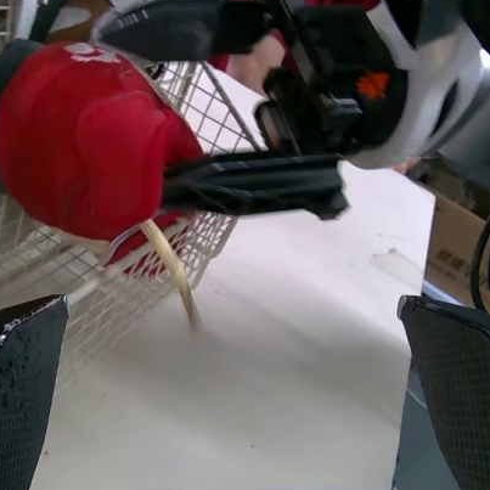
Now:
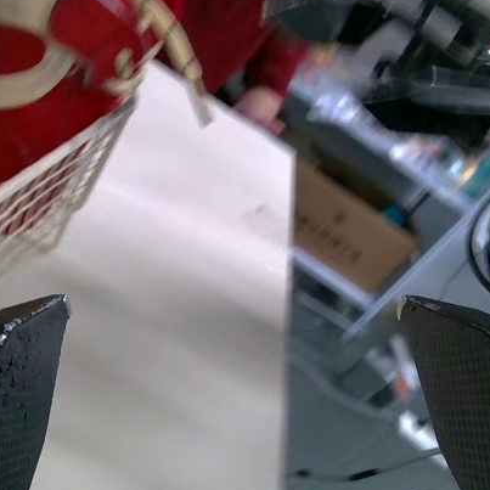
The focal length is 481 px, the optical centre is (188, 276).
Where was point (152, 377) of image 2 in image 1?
[270, 402]
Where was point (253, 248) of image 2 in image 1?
[382, 291]
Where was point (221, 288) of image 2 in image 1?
[344, 328]
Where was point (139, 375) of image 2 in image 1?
[258, 399]
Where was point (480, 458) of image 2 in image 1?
on the gripper
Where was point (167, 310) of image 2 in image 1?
[288, 345]
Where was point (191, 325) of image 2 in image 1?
[311, 360]
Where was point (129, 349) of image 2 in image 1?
[251, 376]
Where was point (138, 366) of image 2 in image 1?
[258, 392]
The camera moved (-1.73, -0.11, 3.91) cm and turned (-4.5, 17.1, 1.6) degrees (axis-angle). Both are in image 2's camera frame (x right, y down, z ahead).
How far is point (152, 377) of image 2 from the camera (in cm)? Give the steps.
Same point in image 1: (270, 402)
Lens distortion: small
Corrected for the turn = (270, 402) rotated by (4.5, -17.1, -1.6) degrees = (128, 361)
Shift in x = 128 - 152 = -24 px
Pixels from centre = 128 - 188 = -60 px
Depth = (focal length * move right - pixels from centre * move ahead) / shift = (481 * (-1.73) - (-60) * 3.91) / (-24) = (-832.13 - (-234.6)) / (-24) = -597.53 / (-24) = 24.9 cm
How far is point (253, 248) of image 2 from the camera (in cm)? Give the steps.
Same point in image 1: (382, 291)
Lens distortion: small
Corrected for the turn = (382, 291) rotated by (4.5, -17.1, -1.6) degrees = (229, 250)
Shift in x = 229 - 253 = -24 px
Pixels from centre = 229 - 188 = 41 px
Depth = (focal length * move right - pixels from centre * move ahead) / shift = (481 * (-1.73) - 41 * 3.91) / (-24) = (-832.13 - 160.31) / (-24) = -992.44 / (-24) = 41.4 cm
